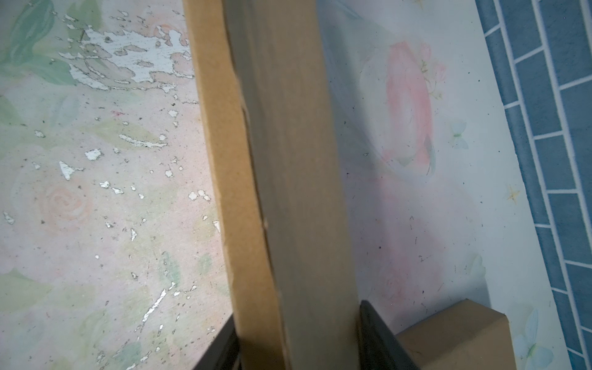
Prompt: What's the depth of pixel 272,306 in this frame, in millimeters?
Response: Depth: 65 millimeters.

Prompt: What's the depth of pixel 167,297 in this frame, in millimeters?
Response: Depth: 209 millimeters.

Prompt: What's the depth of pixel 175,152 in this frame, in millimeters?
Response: Depth: 214 millimeters.

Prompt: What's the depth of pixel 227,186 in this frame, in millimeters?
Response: Depth: 67 millimeters.

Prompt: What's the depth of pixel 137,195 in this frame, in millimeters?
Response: Depth: 204 millimeters.

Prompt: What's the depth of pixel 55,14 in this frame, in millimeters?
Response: Depth: 190 millimeters.

